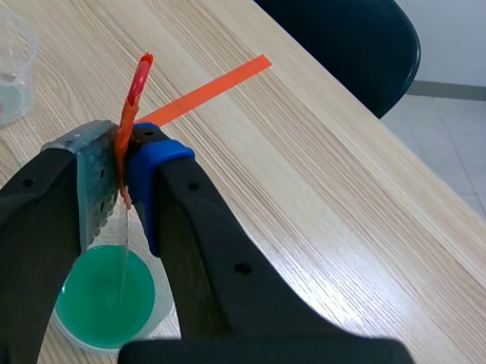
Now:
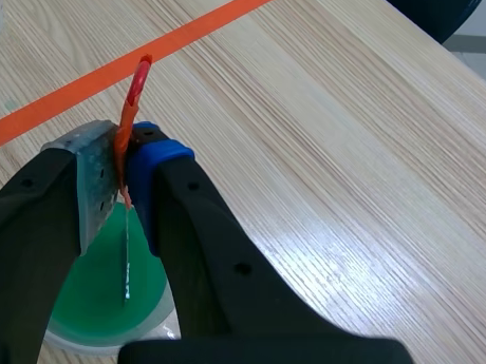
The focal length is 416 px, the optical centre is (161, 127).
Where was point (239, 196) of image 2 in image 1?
hidden
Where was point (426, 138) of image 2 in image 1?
[359, 198]
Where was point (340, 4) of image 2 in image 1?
[300, 84]
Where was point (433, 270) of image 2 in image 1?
[355, 303]
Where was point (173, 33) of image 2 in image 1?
[165, 107]
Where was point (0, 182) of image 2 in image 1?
hidden
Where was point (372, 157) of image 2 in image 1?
[315, 213]
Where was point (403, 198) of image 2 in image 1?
[336, 246]
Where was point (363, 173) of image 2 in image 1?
[308, 225]
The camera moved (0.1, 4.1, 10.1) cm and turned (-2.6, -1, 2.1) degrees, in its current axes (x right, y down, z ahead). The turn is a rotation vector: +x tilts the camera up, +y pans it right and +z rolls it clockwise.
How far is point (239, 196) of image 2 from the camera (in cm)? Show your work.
Same point in image 1: hidden, so can't triangulate
Depth by eye ≈ 30.6 cm
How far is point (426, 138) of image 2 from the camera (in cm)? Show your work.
Same point in image 1: (359, 198)
Lens distortion: small
Corrected for the turn = (359, 198) rotated by (2.6, 1, -2.1) degrees = (369, 172)
Parallax in x = 369 − 426 = -57 px
Pixels from centre = 369 − 161 = 208 px
Depth = (focal length × move right − pixels from centre × move ahead) / parallax = (416 × 0.1 − 208 × 10.1) / (-57) = (41.6 − 2100.8) / (-57) = -2059.2 / (-57) = 36.1 cm
